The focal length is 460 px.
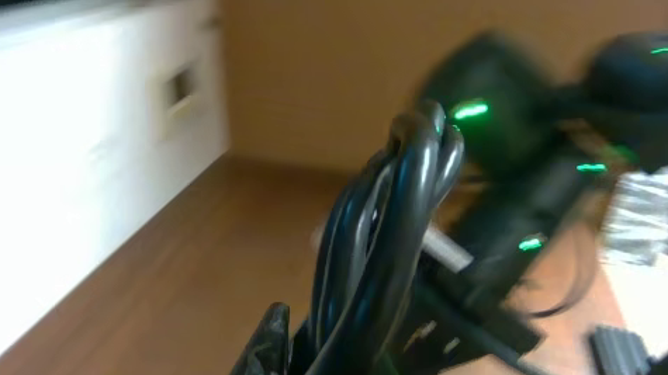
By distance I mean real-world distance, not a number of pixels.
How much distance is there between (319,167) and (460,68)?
796 millimetres

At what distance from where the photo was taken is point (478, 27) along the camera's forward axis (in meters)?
0.824

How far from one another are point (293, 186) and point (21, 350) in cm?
54.6

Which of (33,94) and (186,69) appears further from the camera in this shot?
(186,69)

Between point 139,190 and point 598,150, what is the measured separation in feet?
2.409

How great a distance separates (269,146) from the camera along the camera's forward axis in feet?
3.528

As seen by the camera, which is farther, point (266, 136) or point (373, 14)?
point (266, 136)

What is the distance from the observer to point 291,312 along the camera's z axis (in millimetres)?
668

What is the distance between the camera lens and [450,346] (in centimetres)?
29.0

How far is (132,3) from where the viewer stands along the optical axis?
2.364ft

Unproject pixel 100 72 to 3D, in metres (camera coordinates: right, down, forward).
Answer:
(-0.348, -0.172, 0.663)

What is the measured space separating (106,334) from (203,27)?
0.603m

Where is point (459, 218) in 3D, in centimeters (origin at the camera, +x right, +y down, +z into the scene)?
(7.9, 1.9, 29.3)

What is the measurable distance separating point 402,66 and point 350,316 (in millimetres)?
873

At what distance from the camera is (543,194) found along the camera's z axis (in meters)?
0.274

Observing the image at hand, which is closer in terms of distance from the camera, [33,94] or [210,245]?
[33,94]

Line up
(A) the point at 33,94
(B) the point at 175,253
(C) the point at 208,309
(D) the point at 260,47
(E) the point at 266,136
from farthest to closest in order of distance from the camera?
(E) the point at 266,136, (D) the point at 260,47, (B) the point at 175,253, (C) the point at 208,309, (A) the point at 33,94

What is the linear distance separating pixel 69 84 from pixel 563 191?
62.3cm

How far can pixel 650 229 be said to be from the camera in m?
2.075

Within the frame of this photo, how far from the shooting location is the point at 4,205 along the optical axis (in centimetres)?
55.3

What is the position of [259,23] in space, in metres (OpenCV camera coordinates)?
(-0.156, -0.343, 0.933)

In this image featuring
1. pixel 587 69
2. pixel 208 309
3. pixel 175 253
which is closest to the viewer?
pixel 587 69

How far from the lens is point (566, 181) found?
0.896 ft
